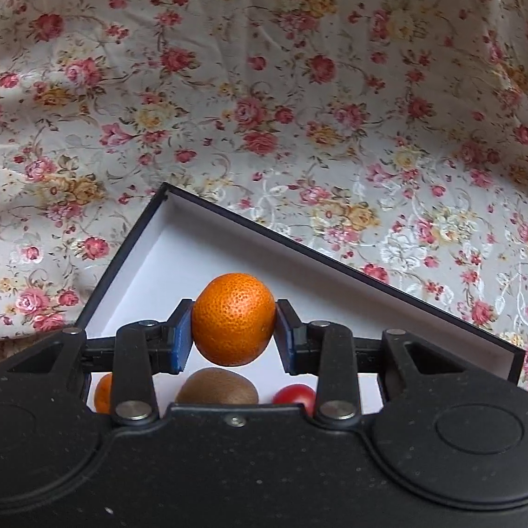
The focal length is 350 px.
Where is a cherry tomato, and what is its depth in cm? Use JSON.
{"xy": [292, 394], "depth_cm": 20.6}
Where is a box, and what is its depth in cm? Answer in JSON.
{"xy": [183, 241], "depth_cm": 27.9}
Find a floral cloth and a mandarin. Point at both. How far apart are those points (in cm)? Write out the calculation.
Floral cloth: pixel (390, 94), depth ≈ 28.3 cm
Mandarin: pixel (234, 310), depth ≈ 12.9 cm
Gap across the image ≈ 20.9 cm
Depth gap = 28.3 - 12.9 = 15.4 cm
Total distance = √(gap across the image² + depth gap²) = √(20.9² + 15.4²) = 26.0 cm
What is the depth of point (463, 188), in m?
0.291
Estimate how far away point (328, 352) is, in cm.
8.6
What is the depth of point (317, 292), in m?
0.254
